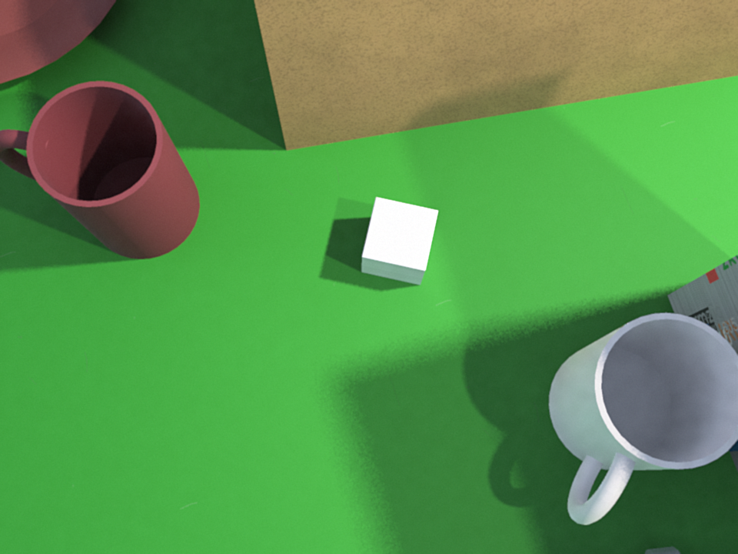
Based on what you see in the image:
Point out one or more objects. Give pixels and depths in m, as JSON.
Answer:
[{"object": "mug", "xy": [647, 402], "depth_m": 0.468}]

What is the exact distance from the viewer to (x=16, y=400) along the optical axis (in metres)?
0.467

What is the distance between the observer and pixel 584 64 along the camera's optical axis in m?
0.467

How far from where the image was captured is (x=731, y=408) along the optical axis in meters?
0.391

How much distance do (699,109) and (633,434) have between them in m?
0.216

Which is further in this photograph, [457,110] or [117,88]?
[457,110]

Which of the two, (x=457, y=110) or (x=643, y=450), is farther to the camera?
(x=457, y=110)

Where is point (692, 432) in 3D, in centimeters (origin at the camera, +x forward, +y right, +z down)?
(42.7, 17.3, 8.3)

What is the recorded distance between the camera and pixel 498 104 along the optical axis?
499 millimetres

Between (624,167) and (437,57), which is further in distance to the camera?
(624,167)

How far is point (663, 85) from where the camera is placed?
1.696ft

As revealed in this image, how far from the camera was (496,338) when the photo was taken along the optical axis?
480mm

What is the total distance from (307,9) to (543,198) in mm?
210

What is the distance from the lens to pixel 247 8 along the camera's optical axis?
0.532 metres

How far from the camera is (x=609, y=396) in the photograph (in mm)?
469

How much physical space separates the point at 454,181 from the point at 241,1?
18.9 centimetres

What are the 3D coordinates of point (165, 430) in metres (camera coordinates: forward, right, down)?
(0.464, -0.118, 0.089)

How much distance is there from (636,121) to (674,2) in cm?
10.9
